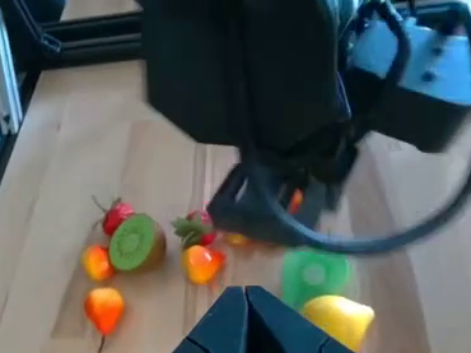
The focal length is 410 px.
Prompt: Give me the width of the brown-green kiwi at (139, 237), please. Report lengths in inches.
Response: Approx. 1.9 in.

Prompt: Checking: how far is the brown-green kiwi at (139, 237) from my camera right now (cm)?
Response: Approx. 34.3 cm.

